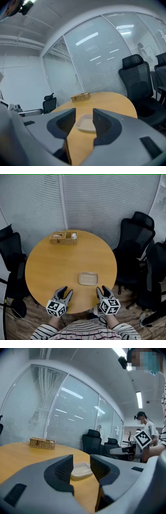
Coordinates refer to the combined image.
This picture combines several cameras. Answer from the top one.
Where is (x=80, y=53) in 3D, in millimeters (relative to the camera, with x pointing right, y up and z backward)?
(-50, 609, -906)

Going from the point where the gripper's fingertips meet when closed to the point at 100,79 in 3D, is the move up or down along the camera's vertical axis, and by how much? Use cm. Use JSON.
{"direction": "up", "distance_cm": 11.0}

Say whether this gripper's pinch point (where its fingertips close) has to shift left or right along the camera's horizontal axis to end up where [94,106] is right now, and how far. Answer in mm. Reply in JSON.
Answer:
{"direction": "right", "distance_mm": 124}

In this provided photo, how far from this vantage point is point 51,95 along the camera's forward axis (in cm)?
114.3

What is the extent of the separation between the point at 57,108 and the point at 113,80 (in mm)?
1066

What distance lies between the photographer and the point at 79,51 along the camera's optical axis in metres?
0.905

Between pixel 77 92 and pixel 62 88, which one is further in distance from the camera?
pixel 62 88

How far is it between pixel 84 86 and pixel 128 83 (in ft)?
2.562

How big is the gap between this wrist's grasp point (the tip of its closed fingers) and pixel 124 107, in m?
0.369

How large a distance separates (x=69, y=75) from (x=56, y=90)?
0.684 meters

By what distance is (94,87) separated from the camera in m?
0.923

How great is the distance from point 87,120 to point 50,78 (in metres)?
1.585

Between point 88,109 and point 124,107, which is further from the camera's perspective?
point 88,109

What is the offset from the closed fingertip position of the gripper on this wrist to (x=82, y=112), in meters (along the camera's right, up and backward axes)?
(0.004, -0.223, -0.316)

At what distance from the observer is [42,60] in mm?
1386

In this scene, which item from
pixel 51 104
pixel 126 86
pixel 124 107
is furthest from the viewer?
pixel 51 104

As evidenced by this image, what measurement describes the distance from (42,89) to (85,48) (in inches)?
65.35

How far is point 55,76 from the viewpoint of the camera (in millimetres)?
1281

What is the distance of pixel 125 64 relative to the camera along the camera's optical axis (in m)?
0.583

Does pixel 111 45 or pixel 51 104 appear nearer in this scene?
pixel 111 45

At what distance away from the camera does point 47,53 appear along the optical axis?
1.289 meters

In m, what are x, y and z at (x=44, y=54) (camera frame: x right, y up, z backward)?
(-1.358, 0.997, -1.318)

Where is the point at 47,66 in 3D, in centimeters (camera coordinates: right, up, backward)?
(-118.6, 54.4, -137.6)

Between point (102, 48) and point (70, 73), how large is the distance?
0.826m

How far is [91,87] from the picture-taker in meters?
0.948

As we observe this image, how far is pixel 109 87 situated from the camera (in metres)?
0.820

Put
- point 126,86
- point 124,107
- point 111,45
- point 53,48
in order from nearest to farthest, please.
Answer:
point 124,107 → point 126,86 → point 111,45 → point 53,48
